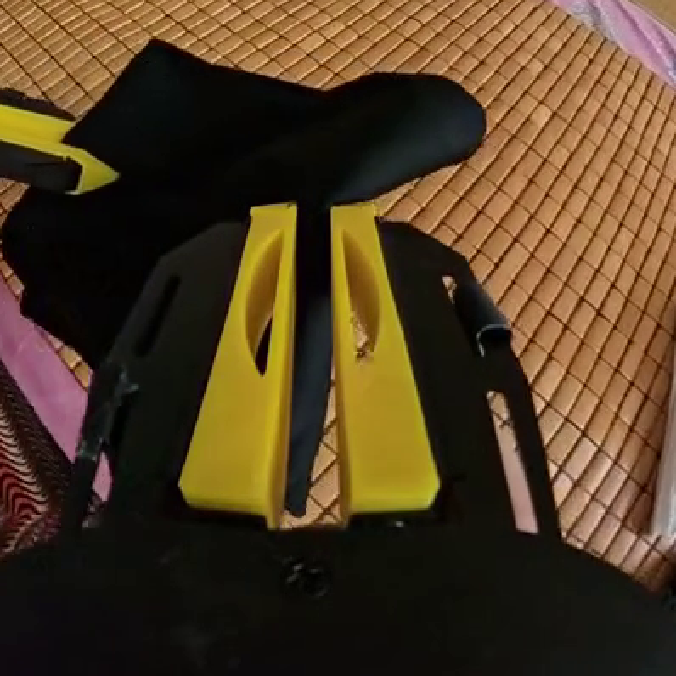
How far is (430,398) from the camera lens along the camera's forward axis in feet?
0.252

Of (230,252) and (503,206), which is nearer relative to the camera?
(230,252)

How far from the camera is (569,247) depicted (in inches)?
18.59

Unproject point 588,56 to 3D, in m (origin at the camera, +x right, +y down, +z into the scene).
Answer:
(0.378, -0.382, 0.554)

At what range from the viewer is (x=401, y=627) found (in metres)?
0.050

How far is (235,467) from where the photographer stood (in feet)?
0.223

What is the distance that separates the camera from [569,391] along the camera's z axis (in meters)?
0.433

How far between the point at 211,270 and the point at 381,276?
0.112 feet

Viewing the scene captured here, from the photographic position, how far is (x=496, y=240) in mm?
463

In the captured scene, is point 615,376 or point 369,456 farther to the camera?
point 615,376

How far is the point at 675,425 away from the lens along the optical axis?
16.40 inches

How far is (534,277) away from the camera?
0.459m

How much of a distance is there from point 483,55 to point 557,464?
0.494 m

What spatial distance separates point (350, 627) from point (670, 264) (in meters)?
0.586

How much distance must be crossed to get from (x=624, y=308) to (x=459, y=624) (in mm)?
507

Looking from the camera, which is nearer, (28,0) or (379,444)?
(379,444)

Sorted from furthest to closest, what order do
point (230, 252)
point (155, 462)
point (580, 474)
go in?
point (580, 474)
point (230, 252)
point (155, 462)

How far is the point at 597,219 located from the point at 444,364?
50.5cm

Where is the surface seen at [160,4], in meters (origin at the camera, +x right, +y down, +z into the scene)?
(-0.244, -0.440, 0.504)

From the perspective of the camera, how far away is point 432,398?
77 mm

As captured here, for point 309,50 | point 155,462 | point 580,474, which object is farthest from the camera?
point 309,50

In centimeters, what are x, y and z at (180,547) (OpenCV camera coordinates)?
(-1.8, 2.6, 5.5)
